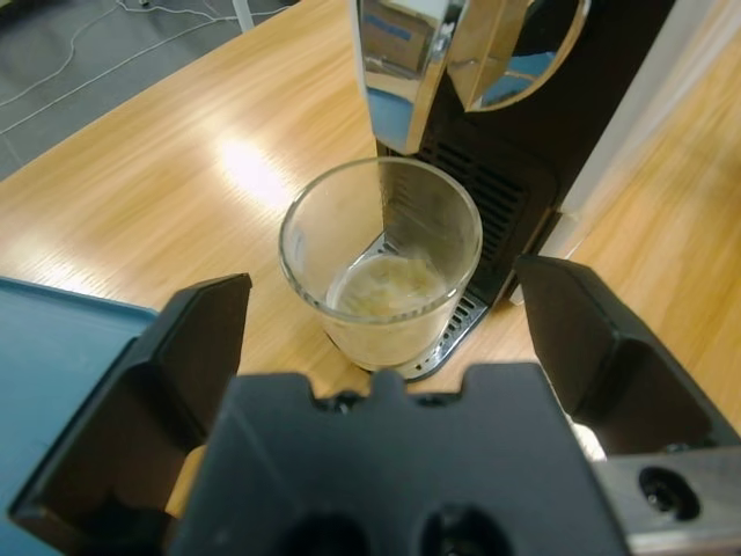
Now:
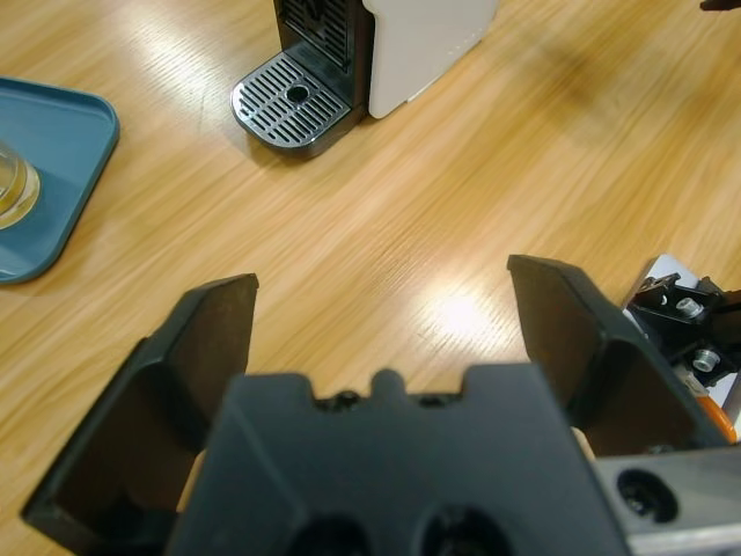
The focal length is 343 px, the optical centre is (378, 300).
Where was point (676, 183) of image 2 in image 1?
out of view
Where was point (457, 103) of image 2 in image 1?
[630, 263]
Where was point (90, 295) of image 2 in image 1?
out of view
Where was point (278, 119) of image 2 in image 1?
hidden
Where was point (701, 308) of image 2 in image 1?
out of view
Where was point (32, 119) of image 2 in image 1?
[68, 340]
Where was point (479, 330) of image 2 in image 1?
out of view
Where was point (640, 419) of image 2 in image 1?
on the gripper
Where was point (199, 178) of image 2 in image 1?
hidden
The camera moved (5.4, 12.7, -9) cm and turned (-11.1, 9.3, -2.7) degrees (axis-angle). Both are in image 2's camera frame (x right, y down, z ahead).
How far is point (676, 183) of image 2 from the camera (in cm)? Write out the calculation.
Same point in image 1: out of view, so can't triangulate
Estimated depth ≈ 34.1 cm
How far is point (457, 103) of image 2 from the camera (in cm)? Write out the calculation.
Same point in image 1: (630, 263)
Lens distortion: small
Without the rotation = (630, 263) rotated by (11.1, -9.3, 2.7) degrees = (562, 211)
Disparity in y = 211 - 103 = 108 px
Pixels from centre = 211 - 300 = -89 px
Depth = (focal length × move down - pixels from centre × move ahead) / disparity = (343 × 12.7 - (-89) × (-9)) / 108 = (4356.1 - 801) / 108 = 3555.1 / 108 = 32.9 cm
